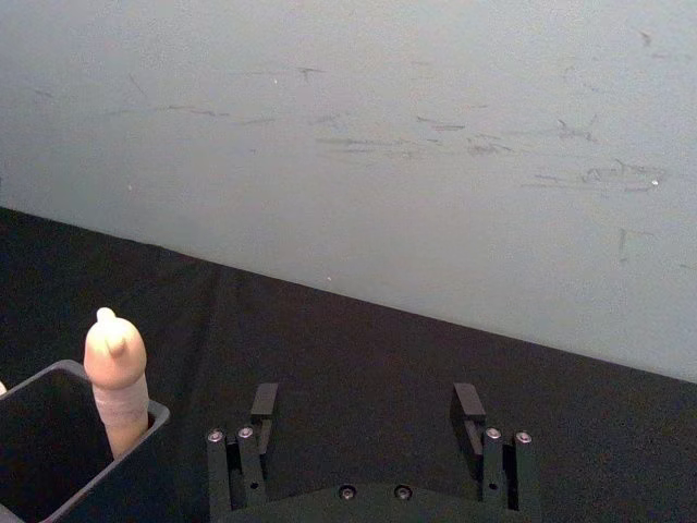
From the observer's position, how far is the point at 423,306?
0.422 meters

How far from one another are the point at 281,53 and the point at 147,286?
0.923 feet

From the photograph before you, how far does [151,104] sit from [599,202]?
45.1 centimetres

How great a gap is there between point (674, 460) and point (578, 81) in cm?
26.2

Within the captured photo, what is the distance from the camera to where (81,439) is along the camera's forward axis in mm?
183

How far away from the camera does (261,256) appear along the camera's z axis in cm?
49.2

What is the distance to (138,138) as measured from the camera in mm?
504

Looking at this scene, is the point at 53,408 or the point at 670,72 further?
the point at 670,72

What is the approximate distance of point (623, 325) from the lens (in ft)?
1.126

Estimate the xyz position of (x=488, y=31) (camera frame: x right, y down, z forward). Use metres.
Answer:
(0.101, -0.163, 0.300)

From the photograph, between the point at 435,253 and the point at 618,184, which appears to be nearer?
the point at 618,184

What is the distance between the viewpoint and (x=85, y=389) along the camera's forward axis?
0.169 m

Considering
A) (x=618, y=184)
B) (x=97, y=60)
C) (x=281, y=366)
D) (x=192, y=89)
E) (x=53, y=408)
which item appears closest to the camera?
(x=53, y=408)

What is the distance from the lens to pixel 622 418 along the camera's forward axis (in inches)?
12.17

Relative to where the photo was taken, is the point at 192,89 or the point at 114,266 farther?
the point at 114,266

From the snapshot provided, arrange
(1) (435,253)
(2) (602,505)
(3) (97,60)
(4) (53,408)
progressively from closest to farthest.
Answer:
(4) (53,408), (2) (602,505), (1) (435,253), (3) (97,60)

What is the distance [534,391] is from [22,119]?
2.329 feet

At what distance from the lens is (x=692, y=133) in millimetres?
273

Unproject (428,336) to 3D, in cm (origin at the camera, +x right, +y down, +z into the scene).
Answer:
(7.4, 6.7, 38.6)

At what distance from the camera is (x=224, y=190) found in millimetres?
476

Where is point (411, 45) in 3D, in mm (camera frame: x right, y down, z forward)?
(50, -166, 328)

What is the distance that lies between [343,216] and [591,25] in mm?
243

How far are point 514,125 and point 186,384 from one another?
32.7cm
